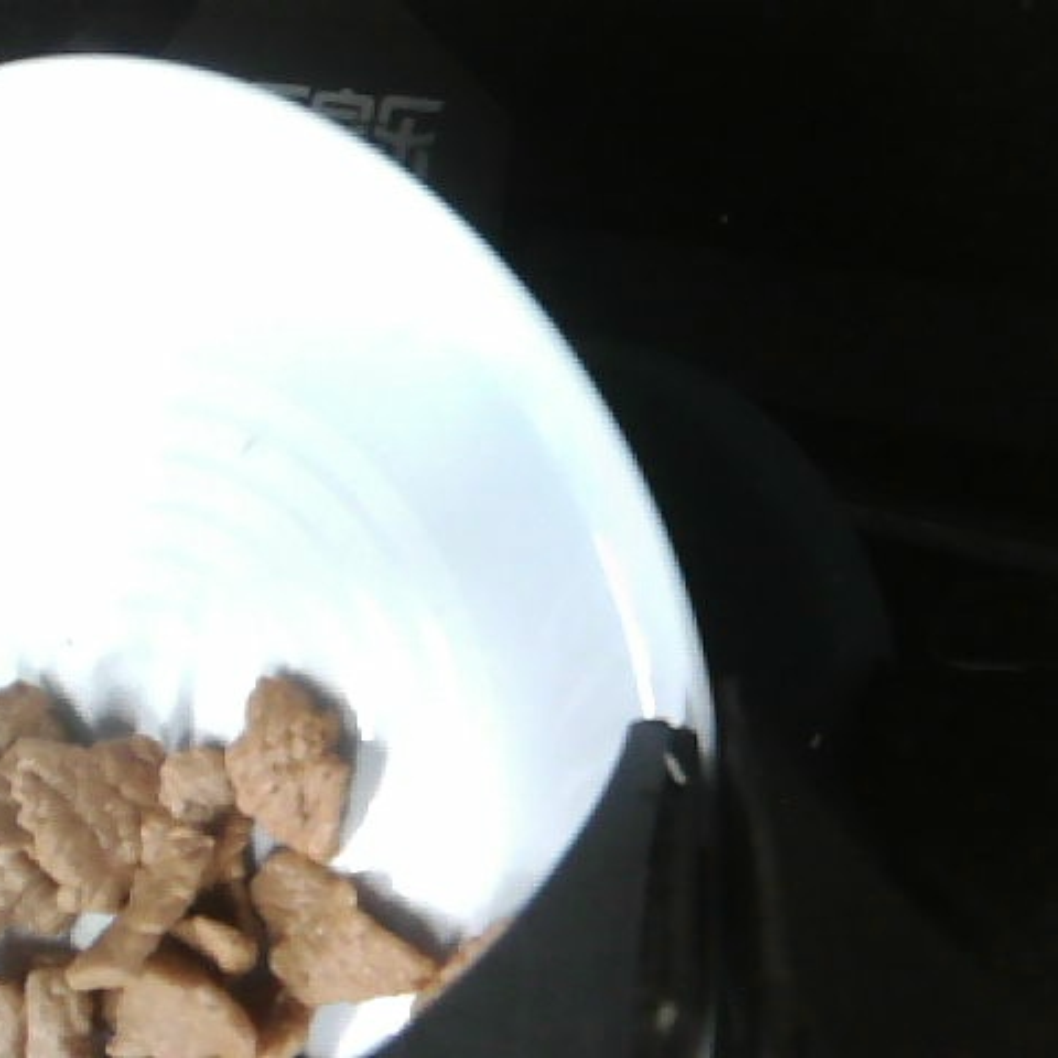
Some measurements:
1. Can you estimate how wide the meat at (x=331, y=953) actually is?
12 millimetres
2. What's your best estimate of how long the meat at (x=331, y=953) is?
23 millimetres
